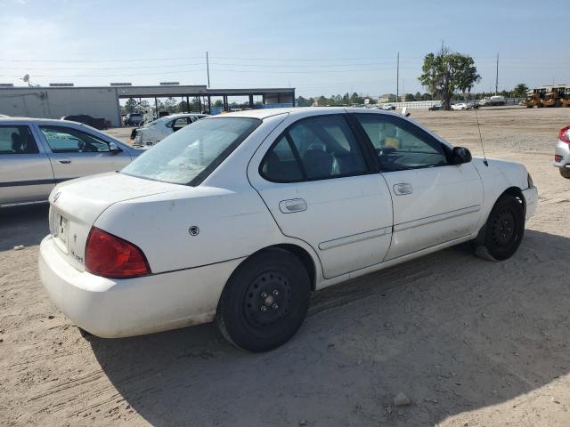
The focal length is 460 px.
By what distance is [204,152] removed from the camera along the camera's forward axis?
10.7 feet

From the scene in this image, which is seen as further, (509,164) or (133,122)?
(133,122)

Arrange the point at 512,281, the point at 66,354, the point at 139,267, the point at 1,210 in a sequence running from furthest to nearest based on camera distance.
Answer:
the point at 1,210 > the point at 512,281 > the point at 66,354 > the point at 139,267

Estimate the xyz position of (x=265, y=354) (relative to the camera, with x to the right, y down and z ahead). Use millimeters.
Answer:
(-130, 957, 3143)

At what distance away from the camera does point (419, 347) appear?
10.4ft

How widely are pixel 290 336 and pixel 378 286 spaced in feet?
4.18

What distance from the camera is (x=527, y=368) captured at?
291 centimetres

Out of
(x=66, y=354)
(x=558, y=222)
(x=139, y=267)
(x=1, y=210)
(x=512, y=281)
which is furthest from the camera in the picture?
(x=1, y=210)

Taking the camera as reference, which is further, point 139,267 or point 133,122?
point 133,122

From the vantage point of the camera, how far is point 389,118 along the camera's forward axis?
3.99 meters

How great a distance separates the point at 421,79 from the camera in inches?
3130

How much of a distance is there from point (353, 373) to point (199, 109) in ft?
232

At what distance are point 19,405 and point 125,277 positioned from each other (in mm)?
1026

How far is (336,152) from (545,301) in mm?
2128

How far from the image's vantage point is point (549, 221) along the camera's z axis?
6051 millimetres

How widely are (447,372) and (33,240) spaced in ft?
17.9

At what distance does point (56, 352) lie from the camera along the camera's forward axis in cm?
327

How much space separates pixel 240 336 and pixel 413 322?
138 centimetres

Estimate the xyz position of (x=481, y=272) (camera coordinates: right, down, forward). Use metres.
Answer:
(1.87, 0.57, 4.43)

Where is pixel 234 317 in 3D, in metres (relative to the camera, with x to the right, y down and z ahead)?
(-0.32, 0.66, 2.93)

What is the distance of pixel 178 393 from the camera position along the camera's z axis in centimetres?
278

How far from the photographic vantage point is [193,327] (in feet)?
11.8

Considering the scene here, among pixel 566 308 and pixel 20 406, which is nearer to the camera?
pixel 20 406
